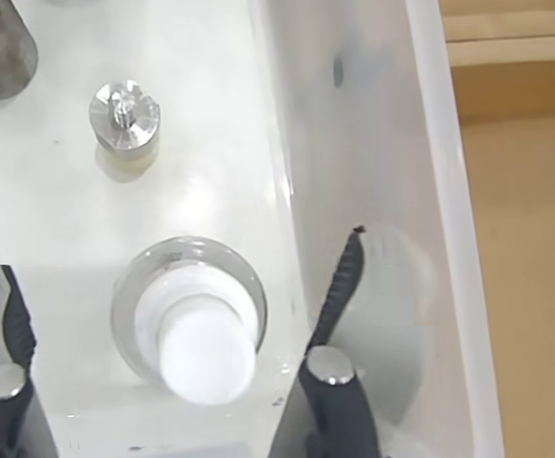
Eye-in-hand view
how about the point at <381, 83>, is it farther than 8 centimeters from the camera
Answer:
yep
Please tell me the depth of the point at <97, 226> as seen from the camera. Use centimeters.
Answer:
around 19.4 centimeters
Depth estimate for the point at <31, 29>, please. Use centimeters.
Answer:
around 19.1 centimeters
I'm trying to tell which is farther from the camera, the point at <77, 208> or the point at <500, 269>.
Answer:
the point at <500, 269>
